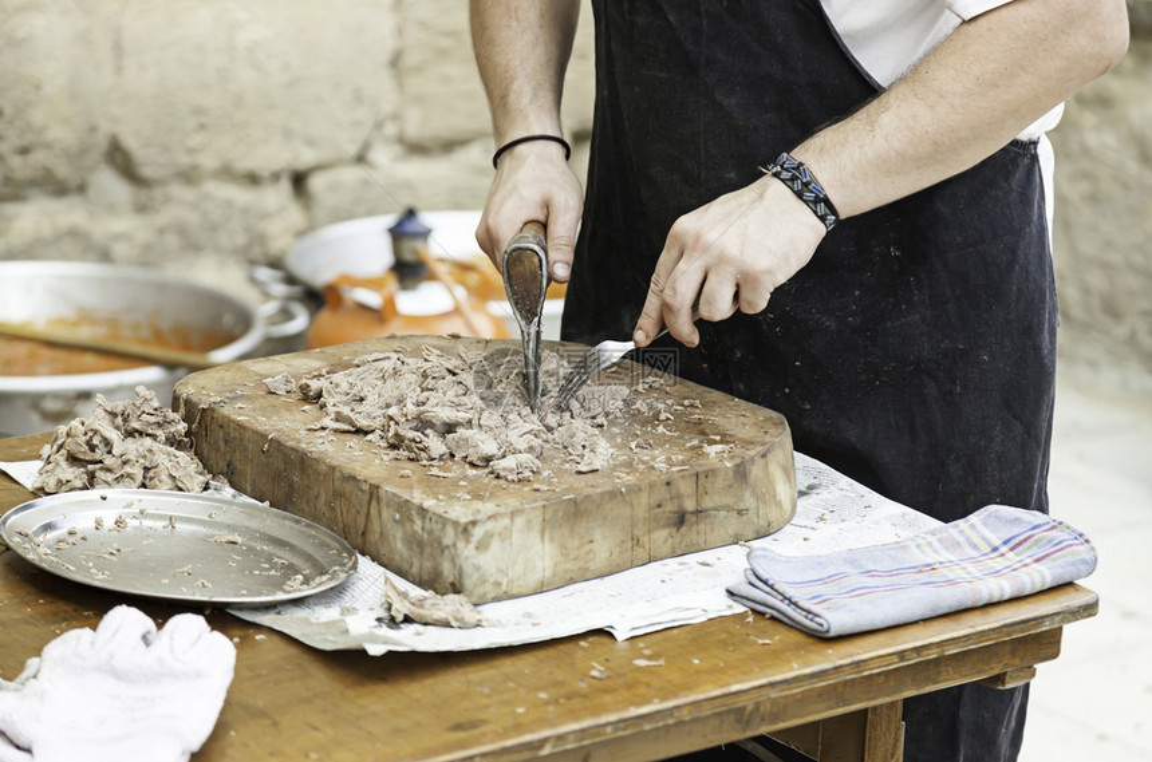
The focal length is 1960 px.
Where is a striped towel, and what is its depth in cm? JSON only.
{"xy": [918, 572], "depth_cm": 129.4}
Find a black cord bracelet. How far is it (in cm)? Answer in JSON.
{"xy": [531, 138], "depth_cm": 165.6}
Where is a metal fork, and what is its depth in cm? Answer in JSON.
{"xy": [594, 367], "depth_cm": 147.4}
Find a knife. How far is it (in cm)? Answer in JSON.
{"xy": [528, 296], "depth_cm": 146.3}
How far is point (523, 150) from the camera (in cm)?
164.9
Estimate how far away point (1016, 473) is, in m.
1.587
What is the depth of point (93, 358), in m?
2.151
